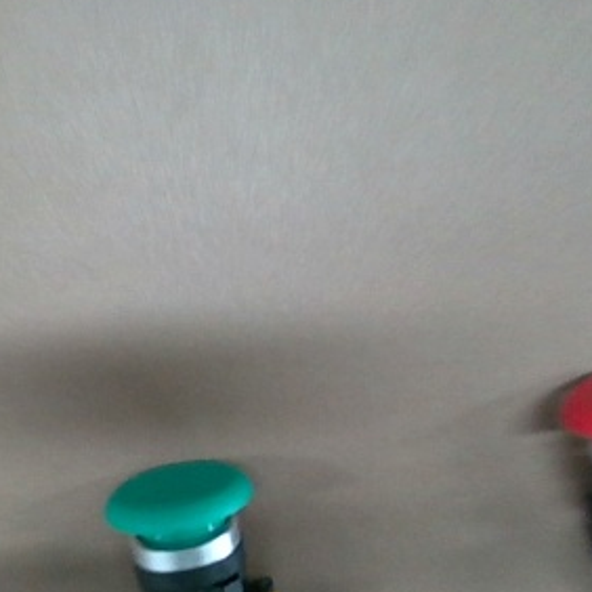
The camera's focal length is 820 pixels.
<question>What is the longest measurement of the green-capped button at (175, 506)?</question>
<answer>Roughly 39 mm.</answer>
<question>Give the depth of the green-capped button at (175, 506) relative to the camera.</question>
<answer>Roughly 209 mm.</answer>
